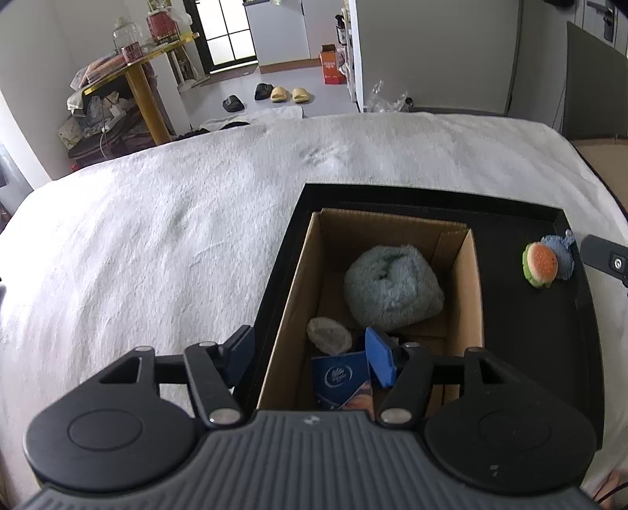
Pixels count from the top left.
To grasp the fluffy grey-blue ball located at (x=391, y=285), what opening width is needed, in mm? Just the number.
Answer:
82
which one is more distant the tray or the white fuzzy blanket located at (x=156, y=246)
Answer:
white fuzzy blanket
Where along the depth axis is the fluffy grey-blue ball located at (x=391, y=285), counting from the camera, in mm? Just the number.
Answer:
237
